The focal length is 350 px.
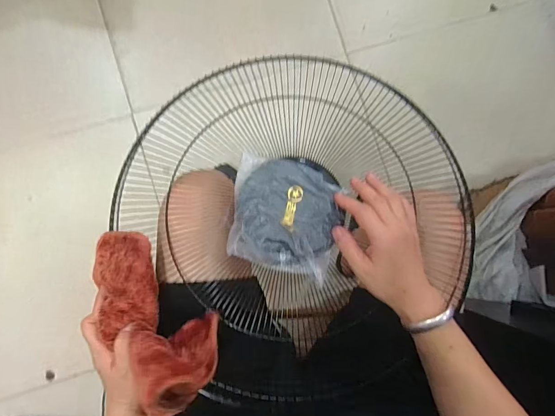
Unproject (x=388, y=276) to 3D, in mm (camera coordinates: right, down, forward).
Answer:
(116, 72, 356)

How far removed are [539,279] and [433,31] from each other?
71.3cm

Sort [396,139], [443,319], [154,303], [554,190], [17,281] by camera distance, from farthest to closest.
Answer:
[17,281] > [554,190] > [396,139] > [154,303] > [443,319]

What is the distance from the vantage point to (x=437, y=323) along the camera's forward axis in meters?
0.343

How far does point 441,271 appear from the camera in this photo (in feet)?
1.370

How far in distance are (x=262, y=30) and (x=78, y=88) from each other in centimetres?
50.4

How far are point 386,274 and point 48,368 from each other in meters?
0.908

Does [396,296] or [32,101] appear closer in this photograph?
[396,296]

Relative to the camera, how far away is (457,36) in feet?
3.125

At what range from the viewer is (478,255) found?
2.887 feet

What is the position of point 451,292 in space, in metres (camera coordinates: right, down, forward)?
(0.212, 0.103, 0.409)

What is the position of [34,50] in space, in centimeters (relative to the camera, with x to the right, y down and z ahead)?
(-61.6, -39.9, 91.8)

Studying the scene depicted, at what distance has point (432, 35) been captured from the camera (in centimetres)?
95.7

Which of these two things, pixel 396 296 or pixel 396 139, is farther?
pixel 396 139

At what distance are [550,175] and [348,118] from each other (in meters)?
0.755

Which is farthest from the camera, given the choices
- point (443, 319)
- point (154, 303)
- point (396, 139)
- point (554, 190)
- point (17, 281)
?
point (17, 281)

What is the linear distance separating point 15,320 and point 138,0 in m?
0.891

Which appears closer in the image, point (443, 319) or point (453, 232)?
point (443, 319)

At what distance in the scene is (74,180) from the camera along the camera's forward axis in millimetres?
921

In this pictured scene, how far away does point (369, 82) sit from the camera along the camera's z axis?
47.4 centimetres

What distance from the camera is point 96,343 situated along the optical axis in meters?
0.383

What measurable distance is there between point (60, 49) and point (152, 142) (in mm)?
660

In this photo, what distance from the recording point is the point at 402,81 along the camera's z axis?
3.118 ft
